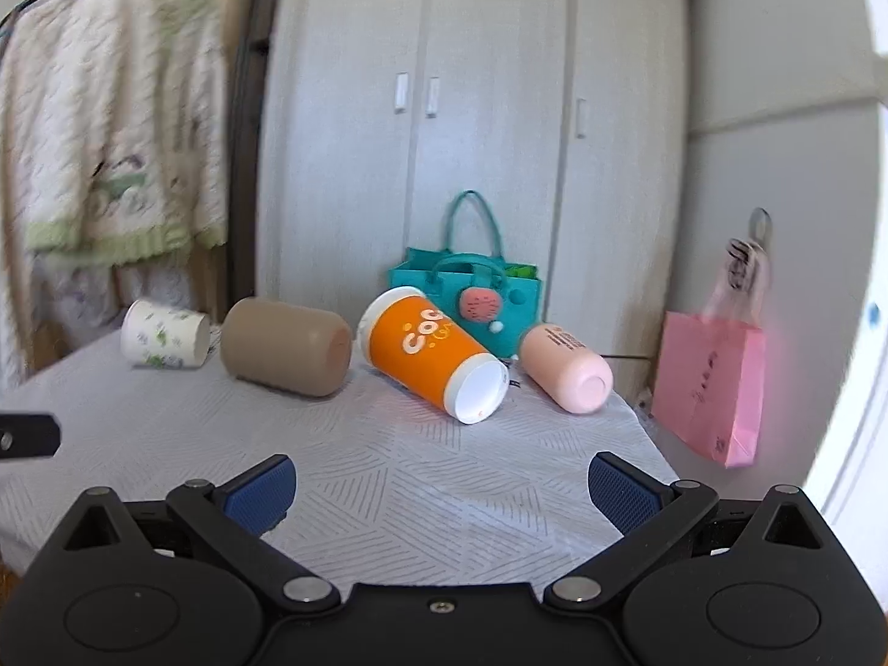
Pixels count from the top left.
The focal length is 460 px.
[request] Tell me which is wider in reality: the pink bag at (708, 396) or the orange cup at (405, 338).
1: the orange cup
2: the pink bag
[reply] 2
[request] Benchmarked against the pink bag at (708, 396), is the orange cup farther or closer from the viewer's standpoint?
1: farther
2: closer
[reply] 2
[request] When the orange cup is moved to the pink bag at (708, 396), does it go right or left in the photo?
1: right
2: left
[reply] 1
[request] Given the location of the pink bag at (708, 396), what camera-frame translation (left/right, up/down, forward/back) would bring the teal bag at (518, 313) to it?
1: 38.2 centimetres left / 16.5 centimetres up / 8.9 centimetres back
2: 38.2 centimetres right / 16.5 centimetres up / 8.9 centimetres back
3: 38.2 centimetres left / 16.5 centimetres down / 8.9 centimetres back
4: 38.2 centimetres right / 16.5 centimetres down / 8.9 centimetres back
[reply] 4
